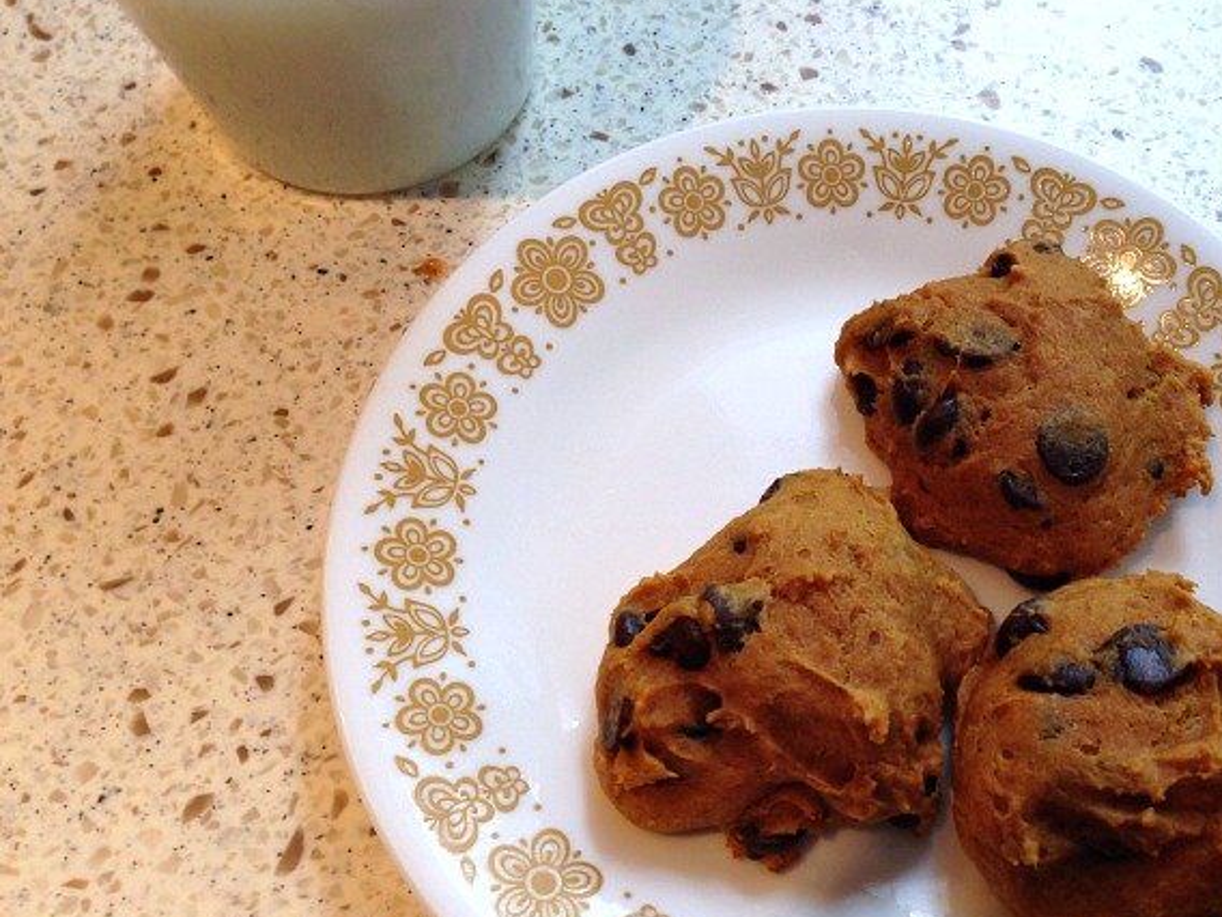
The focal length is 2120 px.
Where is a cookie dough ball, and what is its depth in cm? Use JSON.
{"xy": [788, 674], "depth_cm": 29.5}
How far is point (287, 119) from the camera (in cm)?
35.2
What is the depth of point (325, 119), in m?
0.352
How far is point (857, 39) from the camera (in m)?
0.405
